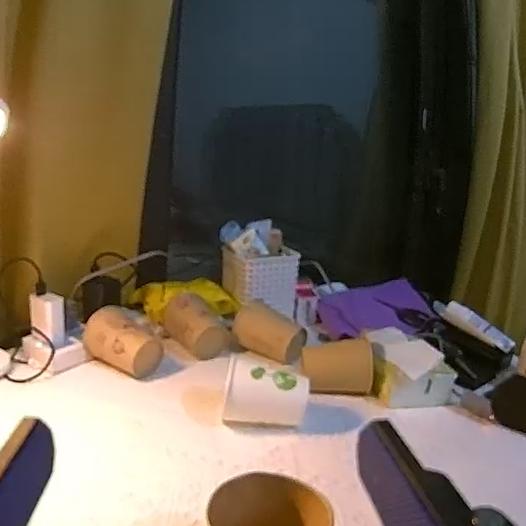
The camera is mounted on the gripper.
Vertical direction in the photo, the white cup at 265,391 to the brown paper cup at 269,522: down.
toward the white cup at 265,391, the camera-relative depth direction for the brown paper cup at 269,522: farther
